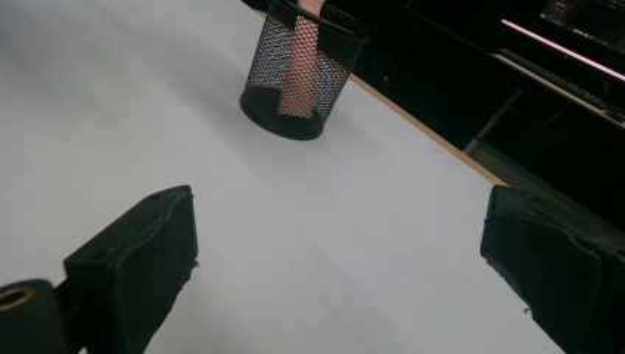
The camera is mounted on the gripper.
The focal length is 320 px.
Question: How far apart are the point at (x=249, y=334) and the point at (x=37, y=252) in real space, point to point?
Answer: ~9.4 cm.

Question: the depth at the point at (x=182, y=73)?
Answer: ~29.2 cm.

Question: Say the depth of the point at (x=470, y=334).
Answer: ~19.0 cm.

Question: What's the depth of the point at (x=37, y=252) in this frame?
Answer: ~13.0 cm.

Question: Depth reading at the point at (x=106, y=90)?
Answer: ~22.9 cm.

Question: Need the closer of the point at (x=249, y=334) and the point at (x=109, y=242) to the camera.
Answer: The point at (x=109, y=242).

